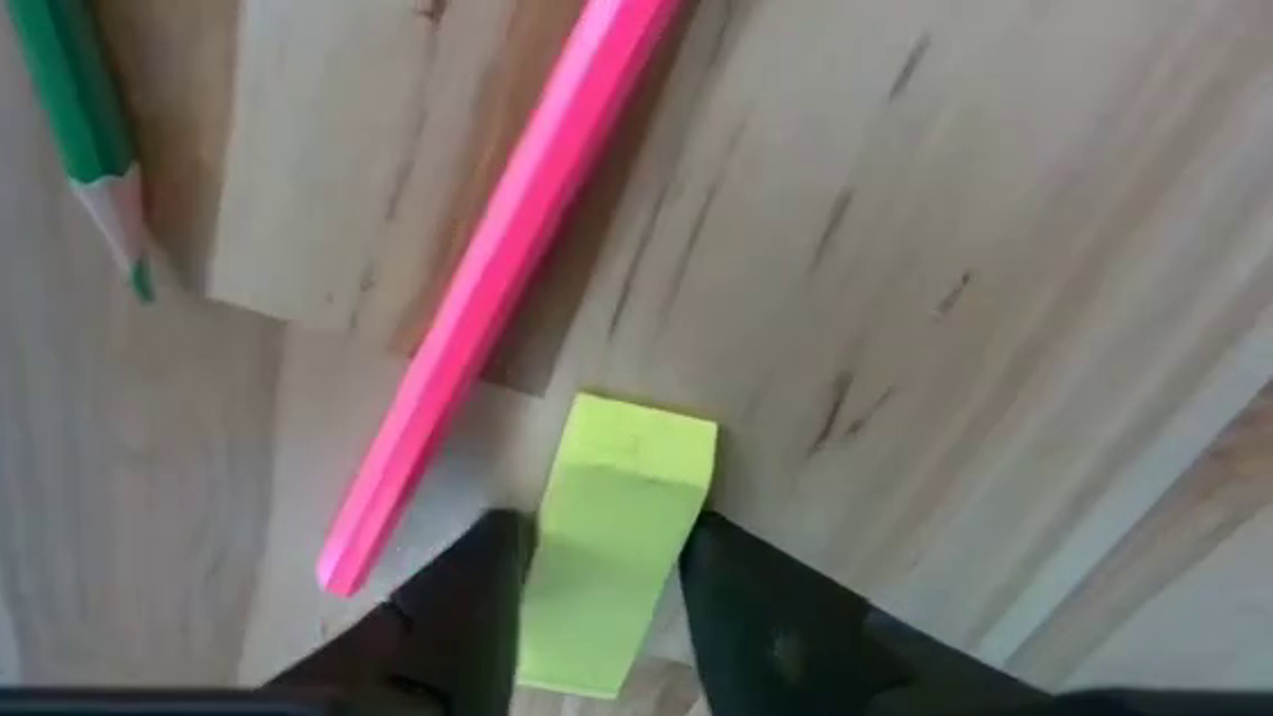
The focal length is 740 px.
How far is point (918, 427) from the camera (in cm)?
9.0
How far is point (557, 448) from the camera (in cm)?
9.2
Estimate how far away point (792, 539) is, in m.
0.100
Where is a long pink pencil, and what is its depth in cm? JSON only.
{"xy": [617, 35], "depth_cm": 6.6}
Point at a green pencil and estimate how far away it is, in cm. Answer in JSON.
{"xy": [65, 60], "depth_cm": 6.9}
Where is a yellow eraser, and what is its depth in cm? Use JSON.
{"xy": [637, 452], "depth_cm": 8.8}
